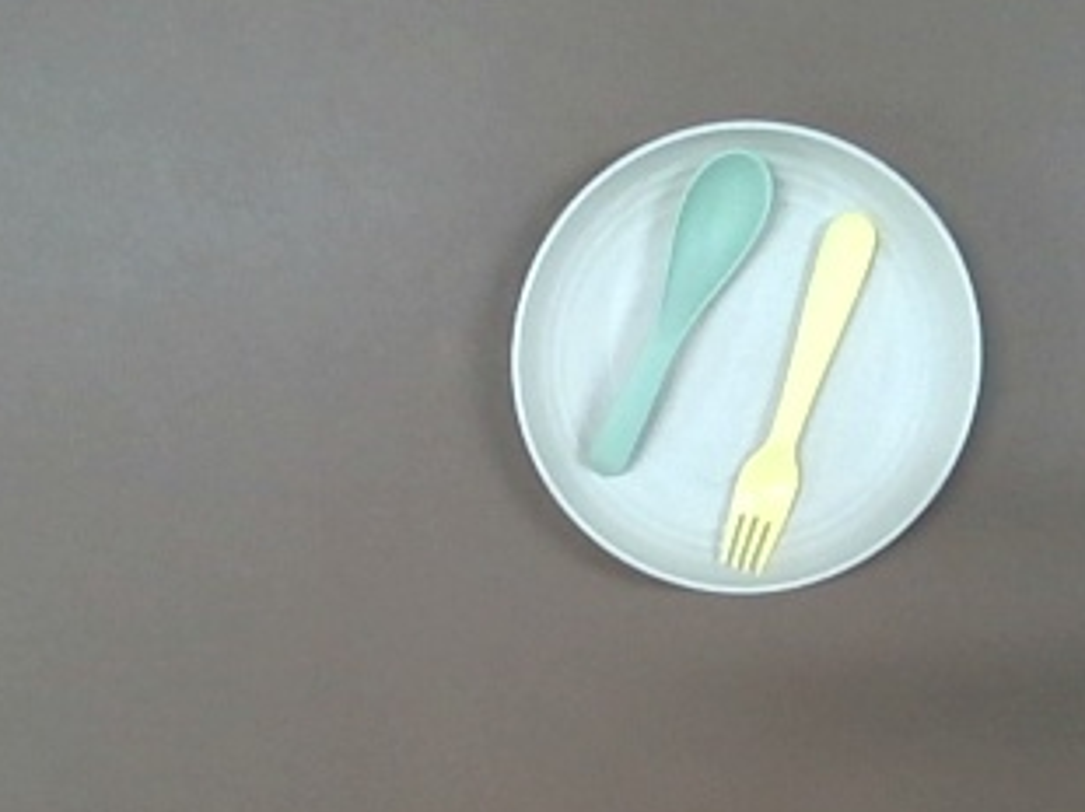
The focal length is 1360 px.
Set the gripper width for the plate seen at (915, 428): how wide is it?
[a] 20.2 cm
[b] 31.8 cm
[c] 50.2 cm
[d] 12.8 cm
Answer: [a]
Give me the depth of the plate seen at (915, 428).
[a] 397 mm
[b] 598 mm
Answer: [b]
